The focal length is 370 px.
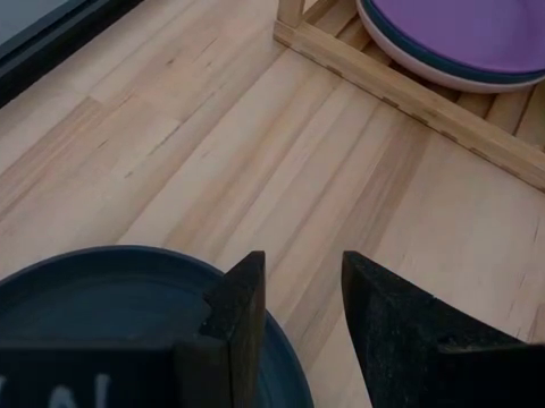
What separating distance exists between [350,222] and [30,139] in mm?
228

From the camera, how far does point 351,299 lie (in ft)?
0.31

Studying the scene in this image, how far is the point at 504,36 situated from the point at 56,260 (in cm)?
39.5

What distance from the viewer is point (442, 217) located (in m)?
0.26

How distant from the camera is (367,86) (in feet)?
1.01

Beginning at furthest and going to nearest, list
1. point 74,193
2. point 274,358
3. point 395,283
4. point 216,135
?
point 216,135 → point 74,193 → point 274,358 → point 395,283

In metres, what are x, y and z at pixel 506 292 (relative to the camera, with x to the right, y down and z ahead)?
(0.158, 0.060, 0.244)

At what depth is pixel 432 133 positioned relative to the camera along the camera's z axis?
29.9 centimetres

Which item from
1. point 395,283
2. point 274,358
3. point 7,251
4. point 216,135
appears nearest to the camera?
point 395,283

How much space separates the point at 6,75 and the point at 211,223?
0.18 m

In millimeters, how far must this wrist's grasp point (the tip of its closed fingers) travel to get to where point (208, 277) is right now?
109

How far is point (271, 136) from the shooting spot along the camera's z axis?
279mm

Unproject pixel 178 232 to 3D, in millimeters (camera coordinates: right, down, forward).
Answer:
(-60, 19, 236)

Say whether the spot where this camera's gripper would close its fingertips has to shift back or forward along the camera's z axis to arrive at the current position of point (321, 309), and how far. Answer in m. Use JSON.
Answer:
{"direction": "forward", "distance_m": 0.115}

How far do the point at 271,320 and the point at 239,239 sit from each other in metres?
0.06

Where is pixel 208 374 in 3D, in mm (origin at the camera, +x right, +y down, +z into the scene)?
(-8, 22, 48)

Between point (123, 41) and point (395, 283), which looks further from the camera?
point (123, 41)

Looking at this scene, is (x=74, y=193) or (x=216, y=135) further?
(x=216, y=135)

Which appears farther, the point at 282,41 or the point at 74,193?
the point at 282,41

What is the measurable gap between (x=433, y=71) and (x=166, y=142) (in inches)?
8.39

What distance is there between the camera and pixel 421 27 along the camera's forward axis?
303mm

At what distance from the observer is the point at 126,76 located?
0.29 meters

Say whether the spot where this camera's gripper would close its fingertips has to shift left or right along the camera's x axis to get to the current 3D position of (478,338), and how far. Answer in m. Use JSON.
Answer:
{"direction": "right", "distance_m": 0.022}

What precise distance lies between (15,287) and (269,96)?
0.21 metres

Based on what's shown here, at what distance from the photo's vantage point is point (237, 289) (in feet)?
0.26

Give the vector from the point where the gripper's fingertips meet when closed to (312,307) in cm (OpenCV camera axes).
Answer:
(1.3, 4.3, 11.5)

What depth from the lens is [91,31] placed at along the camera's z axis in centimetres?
29.8
